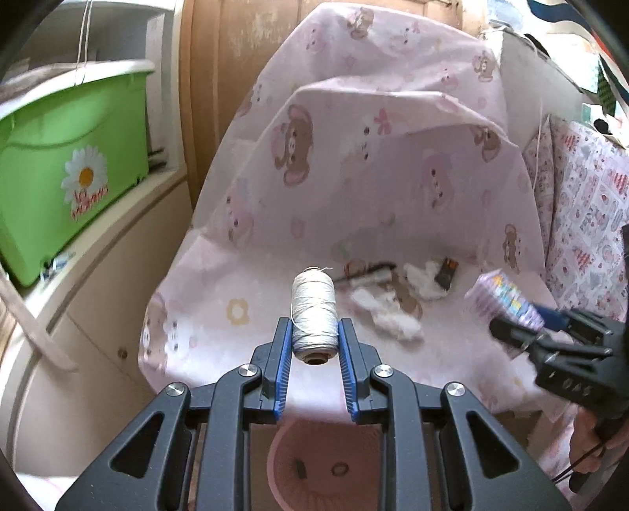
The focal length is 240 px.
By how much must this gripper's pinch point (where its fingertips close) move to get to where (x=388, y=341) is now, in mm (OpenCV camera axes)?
(73, 41, 83)

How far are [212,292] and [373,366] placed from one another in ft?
0.66

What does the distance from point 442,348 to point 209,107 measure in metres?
0.75

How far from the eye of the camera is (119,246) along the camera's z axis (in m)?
0.33

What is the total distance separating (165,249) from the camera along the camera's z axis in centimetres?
47.5

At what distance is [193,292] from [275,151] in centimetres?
18.2

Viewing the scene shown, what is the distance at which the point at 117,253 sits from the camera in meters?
0.32

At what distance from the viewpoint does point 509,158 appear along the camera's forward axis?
0.715 feet

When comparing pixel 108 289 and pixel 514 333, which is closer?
pixel 514 333

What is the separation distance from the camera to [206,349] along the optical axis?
0.631 feet

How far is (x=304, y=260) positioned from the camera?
0.954ft

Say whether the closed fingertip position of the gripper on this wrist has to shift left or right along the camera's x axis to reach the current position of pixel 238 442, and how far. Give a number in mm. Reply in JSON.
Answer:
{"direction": "left", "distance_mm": 19}

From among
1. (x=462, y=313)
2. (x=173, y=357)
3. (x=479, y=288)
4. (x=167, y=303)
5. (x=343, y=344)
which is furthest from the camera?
(x=462, y=313)

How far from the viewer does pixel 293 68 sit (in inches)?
12.24

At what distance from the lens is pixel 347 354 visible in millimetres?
91

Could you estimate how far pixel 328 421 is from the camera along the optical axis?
0.17 m

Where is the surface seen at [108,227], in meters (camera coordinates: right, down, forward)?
(-0.341, -0.058, 0.292)

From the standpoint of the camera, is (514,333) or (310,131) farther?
(310,131)

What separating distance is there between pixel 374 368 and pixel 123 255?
45.2cm

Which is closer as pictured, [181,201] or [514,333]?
[514,333]

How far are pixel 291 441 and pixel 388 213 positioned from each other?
41.3cm

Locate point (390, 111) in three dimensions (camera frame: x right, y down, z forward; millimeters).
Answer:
(80, -156, 205)

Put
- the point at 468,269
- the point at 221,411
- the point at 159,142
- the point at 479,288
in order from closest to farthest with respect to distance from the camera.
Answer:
the point at 221,411 → the point at 479,288 → the point at 468,269 → the point at 159,142

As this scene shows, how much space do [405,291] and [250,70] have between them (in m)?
0.64

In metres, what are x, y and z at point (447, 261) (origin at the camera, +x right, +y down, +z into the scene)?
(0.187, 0.000, 0.299)

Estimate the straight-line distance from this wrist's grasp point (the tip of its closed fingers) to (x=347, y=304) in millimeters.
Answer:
122

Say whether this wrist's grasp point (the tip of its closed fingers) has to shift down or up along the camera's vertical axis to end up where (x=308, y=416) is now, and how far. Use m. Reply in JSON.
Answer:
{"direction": "down", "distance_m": 0.090}
